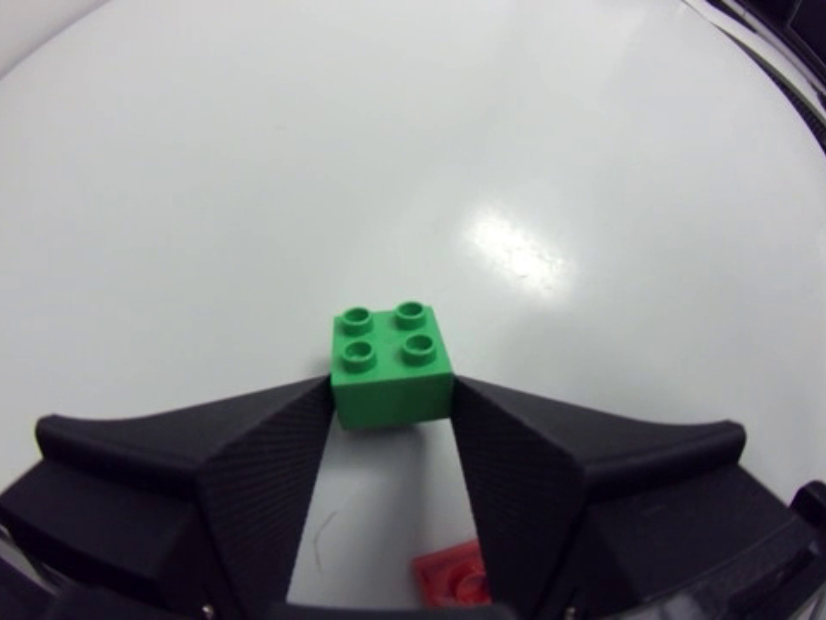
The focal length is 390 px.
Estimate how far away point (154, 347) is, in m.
0.126
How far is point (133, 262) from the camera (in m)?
0.141
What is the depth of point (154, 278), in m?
0.139
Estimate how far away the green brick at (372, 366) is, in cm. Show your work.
Physical size ≈ 3.0 cm
Opposite edges: (331, 372), (447, 357)
Apparent size = √((447 − 331)² + (372 − 357)²) = 117 px
Depth = focal length × physical size ÷ apparent size = 390 × 3.0 ÷ 117 = 10.0 cm
